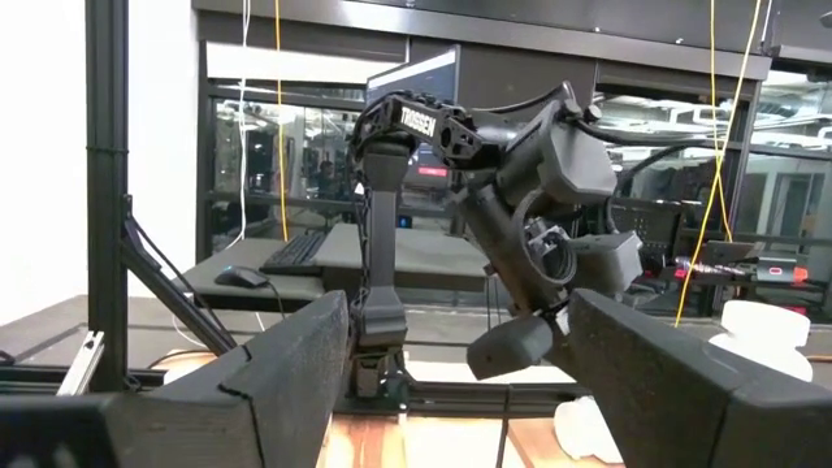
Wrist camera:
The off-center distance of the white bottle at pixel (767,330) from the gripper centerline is 0.244m to the right.
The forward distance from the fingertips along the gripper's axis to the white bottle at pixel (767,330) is 0.166m.
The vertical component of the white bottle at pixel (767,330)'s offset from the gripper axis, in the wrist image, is 0.120m down.
